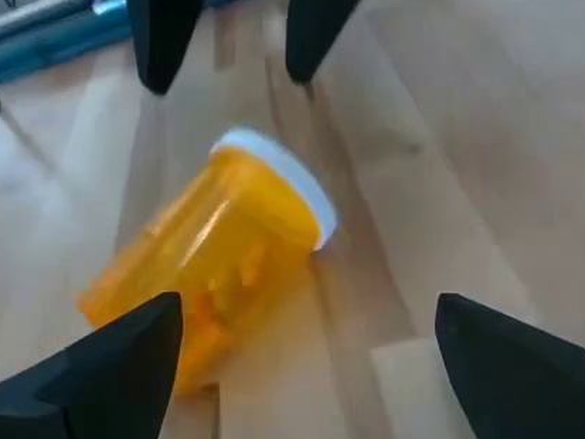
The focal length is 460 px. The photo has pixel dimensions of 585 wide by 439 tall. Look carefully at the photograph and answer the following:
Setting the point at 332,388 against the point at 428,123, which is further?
the point at 428,123

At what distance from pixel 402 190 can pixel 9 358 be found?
15.2 cm

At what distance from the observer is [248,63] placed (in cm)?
25.3

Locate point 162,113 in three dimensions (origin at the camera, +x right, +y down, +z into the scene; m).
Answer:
(-0.069, -0.056, 0.241)

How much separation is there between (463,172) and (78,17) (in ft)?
0.97

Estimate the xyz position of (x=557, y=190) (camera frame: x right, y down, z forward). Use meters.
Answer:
(0.082, -0.009, 0.146)

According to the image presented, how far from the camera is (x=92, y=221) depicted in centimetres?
19.6

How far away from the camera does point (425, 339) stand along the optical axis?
0.408 ft

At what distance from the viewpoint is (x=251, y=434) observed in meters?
0.12

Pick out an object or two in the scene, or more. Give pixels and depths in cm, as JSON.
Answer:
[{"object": "white cap", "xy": [285, 176], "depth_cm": 12.6}]

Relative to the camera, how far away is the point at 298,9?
0.14 m

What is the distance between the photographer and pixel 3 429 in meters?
0.04

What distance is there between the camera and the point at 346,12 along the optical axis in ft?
0.49

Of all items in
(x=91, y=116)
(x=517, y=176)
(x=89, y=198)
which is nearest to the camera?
(x=517, y=176)

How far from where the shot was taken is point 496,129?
171 millimetres

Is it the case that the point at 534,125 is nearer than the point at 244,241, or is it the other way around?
the point at 244,241

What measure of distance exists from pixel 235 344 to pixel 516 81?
148mm

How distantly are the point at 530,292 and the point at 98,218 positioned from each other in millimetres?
166
